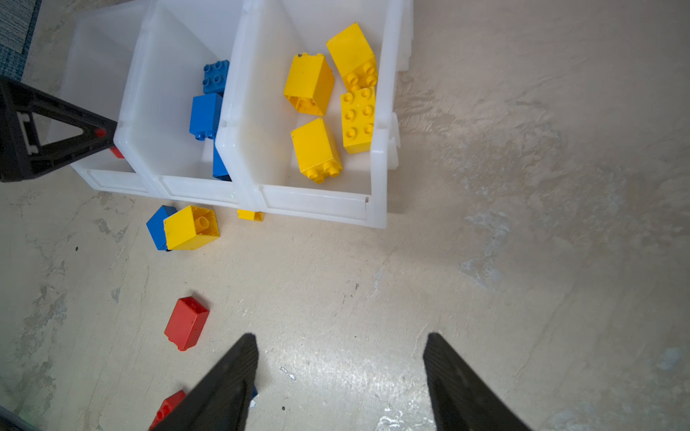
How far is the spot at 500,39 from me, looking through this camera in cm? The depth is 20.9 cm.
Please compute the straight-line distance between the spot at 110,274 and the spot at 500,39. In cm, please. Just about 49.9 cm.
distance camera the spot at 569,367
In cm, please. The depth is 16.7 cm.
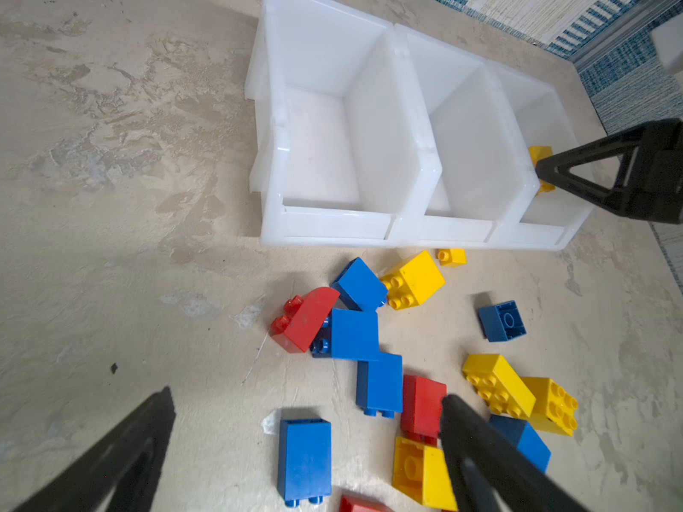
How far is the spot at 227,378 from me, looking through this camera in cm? The depth is 18.9 cm.
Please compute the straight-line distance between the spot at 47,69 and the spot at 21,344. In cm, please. Just about 18.5 cm.
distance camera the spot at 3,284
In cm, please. The depth is 14.4 cm.
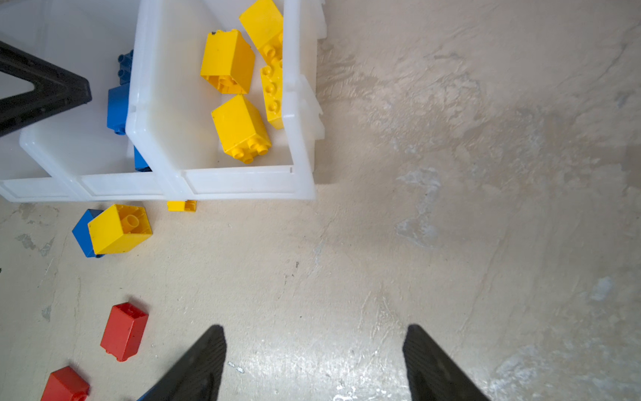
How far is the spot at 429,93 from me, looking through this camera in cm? The depth is 20.4 cm.
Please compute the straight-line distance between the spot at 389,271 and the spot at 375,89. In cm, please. Just about 14.2 cm.
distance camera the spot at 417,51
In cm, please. The depth is 21.0 cm.
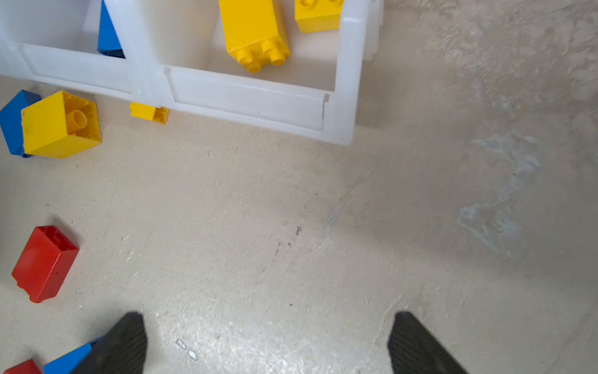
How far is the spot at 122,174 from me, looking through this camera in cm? The depth is 24.1 cm.
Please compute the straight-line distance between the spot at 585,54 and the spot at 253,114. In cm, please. Just about 17.3 cm.
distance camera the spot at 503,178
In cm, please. The depth is 18.9 cm.
